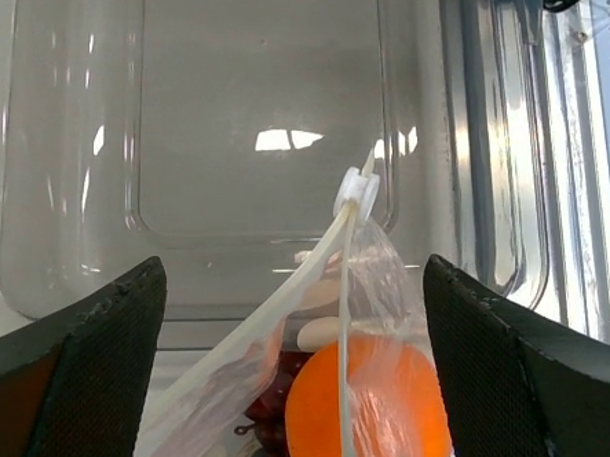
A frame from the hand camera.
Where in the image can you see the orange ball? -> (366, 421)
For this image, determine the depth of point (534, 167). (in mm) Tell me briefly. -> 301 millimeters or so.
